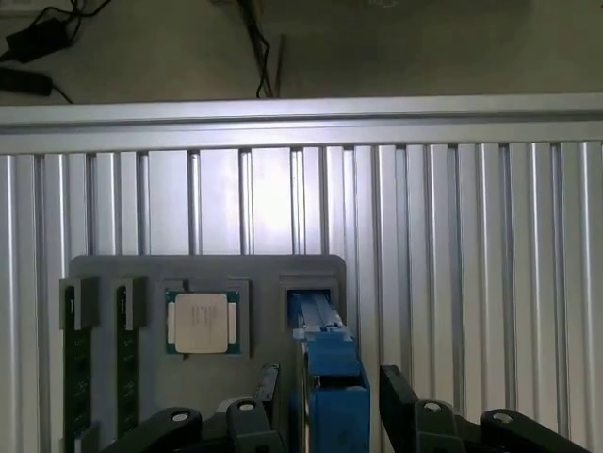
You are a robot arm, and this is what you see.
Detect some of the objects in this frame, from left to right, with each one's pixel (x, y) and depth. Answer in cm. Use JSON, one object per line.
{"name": "black power adapter", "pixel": [40, 40], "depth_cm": 111.8}
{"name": "green RAM module", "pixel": [77, 343], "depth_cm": 26.0}
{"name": "green RAM module", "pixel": [126, 340], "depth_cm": 25.8}
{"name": "gray plastic tray", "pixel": [201, 383], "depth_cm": 27.3}

